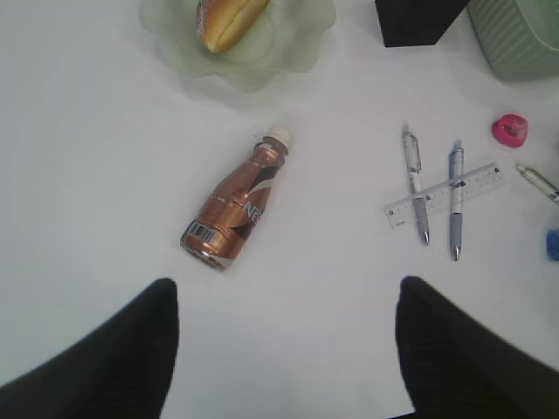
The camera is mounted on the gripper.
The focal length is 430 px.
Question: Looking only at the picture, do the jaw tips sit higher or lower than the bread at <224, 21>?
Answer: In the picture, the jaw tips appear lower than the bread at <224, 21>.

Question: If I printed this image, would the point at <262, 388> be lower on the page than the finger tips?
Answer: Yes.

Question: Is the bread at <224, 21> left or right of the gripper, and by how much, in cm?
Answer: The side offset from the fingertips to the bread at <224, 21> works out to 6.7 centimetres left.

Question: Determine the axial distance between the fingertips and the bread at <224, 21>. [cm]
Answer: The fingertips would draw even with the bread at <224, 21> after a forward move of 40.9 centimetres.

